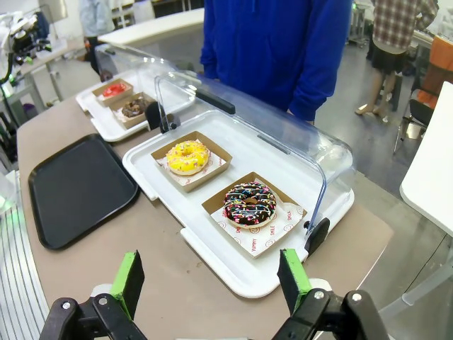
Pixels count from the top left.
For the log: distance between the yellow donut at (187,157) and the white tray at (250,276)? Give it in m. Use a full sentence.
From the yellow donut at (187,157) to the white tray at (250,276) it is 0.281 m.
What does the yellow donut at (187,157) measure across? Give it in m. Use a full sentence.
From the image, the width of the yellow donut at (187,157) is estimated at 0.091 m.
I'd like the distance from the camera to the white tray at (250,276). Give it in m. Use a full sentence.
The estimated depth of the white tray at (250,276) from the camera is 0.384 m.
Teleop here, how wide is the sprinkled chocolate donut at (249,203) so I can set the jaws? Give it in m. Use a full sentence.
The width across the sprinkled chocolate donut at (249,203) works out to 0.090 m.
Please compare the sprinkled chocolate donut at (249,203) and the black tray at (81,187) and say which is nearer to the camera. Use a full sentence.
Comparing the sprinkled chocolate donut at (249,203) and the black tray at (81,187), the smaller distance from the camera belongs to the sprinkled chocolate donut.
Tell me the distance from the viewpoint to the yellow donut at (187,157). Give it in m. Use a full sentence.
Measured from the camera, the yellow donut at (187,157) is 0.541 m away.
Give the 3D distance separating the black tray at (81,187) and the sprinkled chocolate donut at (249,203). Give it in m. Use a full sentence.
The straight-line distance between the black tray at (81,187) and the sprinkled chocolate donut at (249,203) is 0.407 m.
